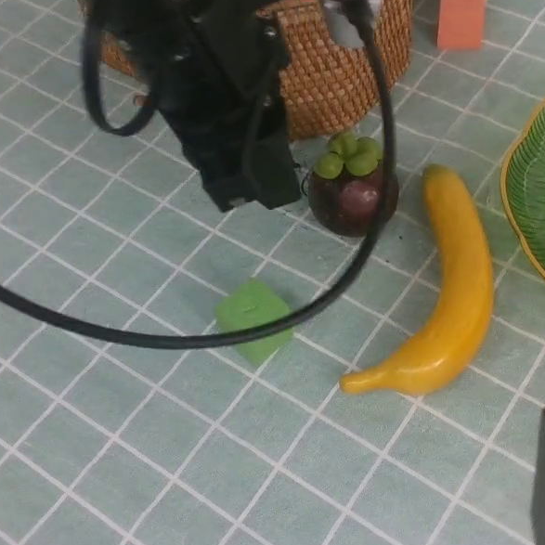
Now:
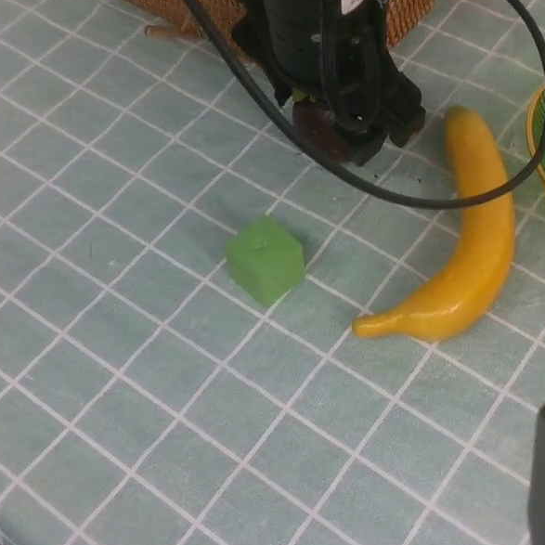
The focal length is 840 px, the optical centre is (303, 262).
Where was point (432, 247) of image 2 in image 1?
[414, 302]
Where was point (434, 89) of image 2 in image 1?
[412, 148]
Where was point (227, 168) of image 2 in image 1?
[215, 230]
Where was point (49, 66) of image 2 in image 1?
[41, 135]
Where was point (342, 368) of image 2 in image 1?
[331, 424]
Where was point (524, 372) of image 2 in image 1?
[506, 423]
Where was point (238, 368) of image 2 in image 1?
[230, 427]
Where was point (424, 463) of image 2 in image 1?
[413, 517]
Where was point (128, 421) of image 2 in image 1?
[125, 485]
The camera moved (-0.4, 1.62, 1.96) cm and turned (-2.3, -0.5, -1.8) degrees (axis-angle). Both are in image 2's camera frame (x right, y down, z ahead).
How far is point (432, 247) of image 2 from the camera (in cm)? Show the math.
In image 1: (414, 302)
Lens distortion: small
Without the rotation = (414, 302) rotated by (2.3, 0.5, 1.8) degrees = (421, 272)
Shift in y = 272 - 247 = 25 px
Pixels from centre = 272 - 262 = 10 px
Depth = (focal length * move down - pixels from centre * move ahead) / shift = (840 * 1.62 - 10 * 1.96) / 25 = (1360.8 - 19.6) / 25 = 1341.2 / 25 = 53.6 cm
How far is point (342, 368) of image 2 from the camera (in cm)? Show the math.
In image 1: (331, 424)
Lens distortion: small
Without the rotation = (331, 424) rotated by (2.3, 0.5, 1.8) degrees = (334, 390)
Shift in y = 390 - 368 = 22 px
Pixels from centre = 390 - 262 = 128 px
Depth = (focal length * move down - pixels from centre * move ahead) / shift = (840 * 1.62 - 128 * 1.96) / 22 = (1360.8 - 250.88) / 22 = 1109.92 / 22 = 50.5 cm
